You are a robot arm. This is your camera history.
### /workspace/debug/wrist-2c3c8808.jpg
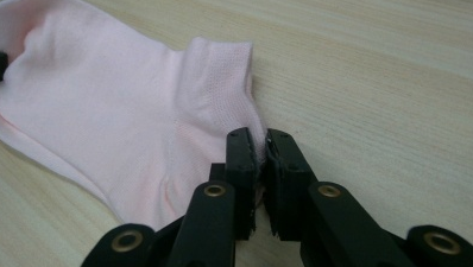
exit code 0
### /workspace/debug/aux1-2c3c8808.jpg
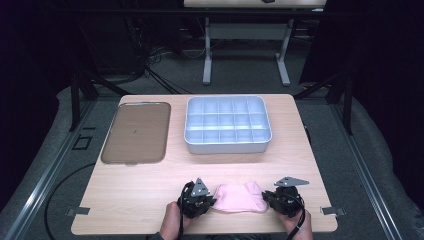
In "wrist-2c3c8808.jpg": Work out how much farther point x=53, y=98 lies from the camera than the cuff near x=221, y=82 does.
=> 0.033 m, approximately.
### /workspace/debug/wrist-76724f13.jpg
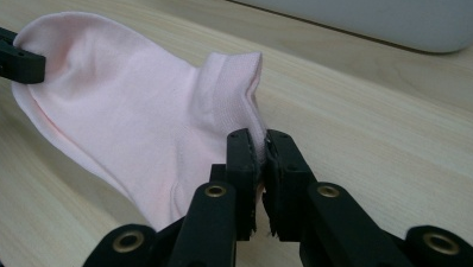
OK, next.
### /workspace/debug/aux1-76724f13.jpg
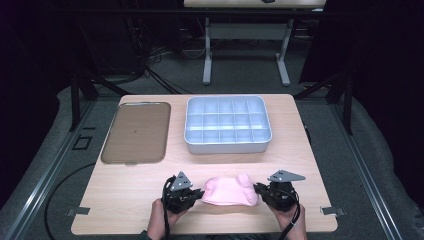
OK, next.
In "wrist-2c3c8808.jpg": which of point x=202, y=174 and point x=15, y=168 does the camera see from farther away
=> It's point x=15, y=168.
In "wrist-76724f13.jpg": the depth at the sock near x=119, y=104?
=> Roughly 0.154 m.
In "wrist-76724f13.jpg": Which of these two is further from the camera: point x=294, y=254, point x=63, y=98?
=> It's point x=63, y=98.
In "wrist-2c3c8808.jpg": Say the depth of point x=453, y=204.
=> About 0.098 m from the camera.
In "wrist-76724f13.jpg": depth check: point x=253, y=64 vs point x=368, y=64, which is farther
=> It's point x=368, y=64.
